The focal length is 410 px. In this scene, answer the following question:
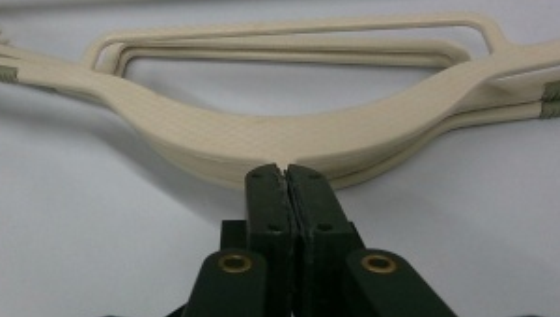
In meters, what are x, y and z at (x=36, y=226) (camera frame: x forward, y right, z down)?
(0.146, -0.093, 0.026)

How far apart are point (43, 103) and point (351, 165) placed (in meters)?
0.14

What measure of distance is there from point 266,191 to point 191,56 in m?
0.11

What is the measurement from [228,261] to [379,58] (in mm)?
131

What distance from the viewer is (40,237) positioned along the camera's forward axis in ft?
0.47

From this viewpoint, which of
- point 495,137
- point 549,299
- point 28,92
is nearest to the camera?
point 549,299

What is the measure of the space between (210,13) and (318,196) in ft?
0.47

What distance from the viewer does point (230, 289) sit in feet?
0.20

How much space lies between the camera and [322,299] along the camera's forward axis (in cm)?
7.7

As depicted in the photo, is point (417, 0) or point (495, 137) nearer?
point (495, 137)

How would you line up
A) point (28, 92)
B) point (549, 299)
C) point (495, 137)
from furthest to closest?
point (28, 92)
point (495, 137)
point (549, 299)

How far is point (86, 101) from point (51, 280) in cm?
8.0

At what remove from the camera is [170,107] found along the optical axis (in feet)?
0.42

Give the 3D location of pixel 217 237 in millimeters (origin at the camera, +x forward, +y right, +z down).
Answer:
(142, -22, 28)

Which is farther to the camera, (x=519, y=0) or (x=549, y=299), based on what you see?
(x=519, y=0)

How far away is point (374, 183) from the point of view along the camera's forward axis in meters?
0.15

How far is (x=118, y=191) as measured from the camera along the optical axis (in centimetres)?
15.3

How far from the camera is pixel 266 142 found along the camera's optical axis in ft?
0.38

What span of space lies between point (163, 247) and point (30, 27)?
0.15m

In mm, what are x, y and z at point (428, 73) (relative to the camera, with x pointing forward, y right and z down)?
(174, 61, -35)

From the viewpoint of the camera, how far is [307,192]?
0.09 meters

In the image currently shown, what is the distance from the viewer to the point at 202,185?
0.500ft

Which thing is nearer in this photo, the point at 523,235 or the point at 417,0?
the point at 523,235
